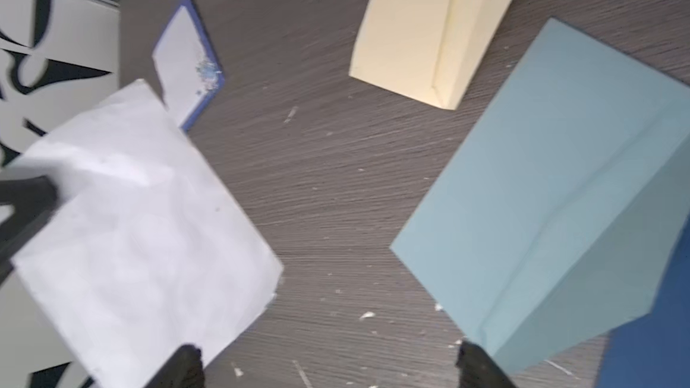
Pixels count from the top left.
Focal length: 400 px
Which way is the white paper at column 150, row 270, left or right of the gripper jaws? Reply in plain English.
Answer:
Should be left.
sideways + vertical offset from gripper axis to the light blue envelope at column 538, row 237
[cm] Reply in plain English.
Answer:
Move 14.3 cm right and 10.2 cm down.
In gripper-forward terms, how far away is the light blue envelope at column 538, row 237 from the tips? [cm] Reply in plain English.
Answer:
About 16.5 cm, forward only.
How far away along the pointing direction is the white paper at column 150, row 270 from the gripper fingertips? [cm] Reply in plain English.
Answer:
Approximately 7.3 cm.
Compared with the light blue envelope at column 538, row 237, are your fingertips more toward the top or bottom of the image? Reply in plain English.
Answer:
The fingertips are nearer the bottom of the image than the light blue envelope at column 538, row 237.
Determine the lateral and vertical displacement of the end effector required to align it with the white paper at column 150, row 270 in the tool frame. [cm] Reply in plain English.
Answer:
It's 8.6 cm left and 4.3 cm down.
